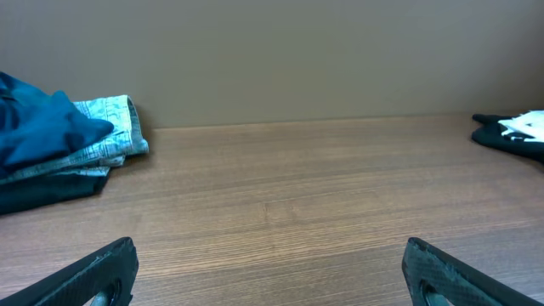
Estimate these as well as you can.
Question: Give the horizontal offset in the image from the fingertips to the dark cloth at [29, 194].
(A) 31.7 centimeters to the right (B) 31.7 centimeters to the left
Answer: (B)

Question: Quick one: depth of the dark cloth at [29, 194]?
(A) 19.9 centimeters (B) 63.9 centimeters (C) 114.5 centimeters (D) 35.6 centimeters
Answer: (D)

